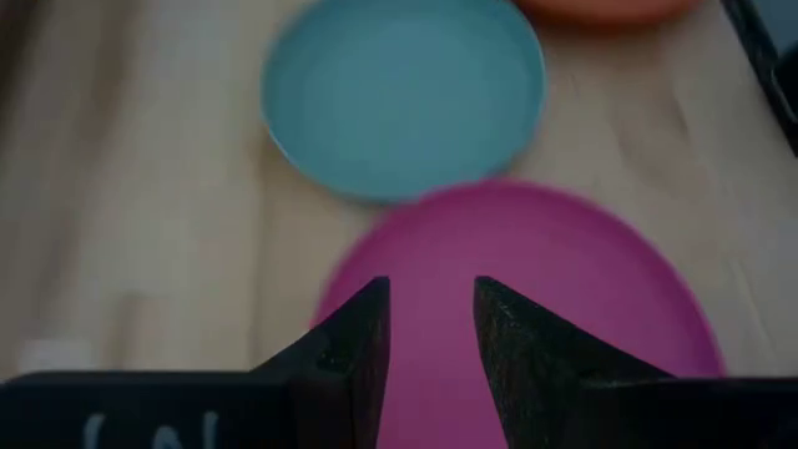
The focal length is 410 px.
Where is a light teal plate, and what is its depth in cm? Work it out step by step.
Position in the image: (403, 89)
Edges: (261, 100), (543, 100)
Span in the image = 543 - 261 = 282 px
Real span ≈ 18.2 cm
Distance = focal length × real span / span in the image = 410 × 18.2 / 282 = 26.5 cm
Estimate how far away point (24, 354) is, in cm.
22.1
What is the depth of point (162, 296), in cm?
23.2
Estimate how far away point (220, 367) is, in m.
0.216
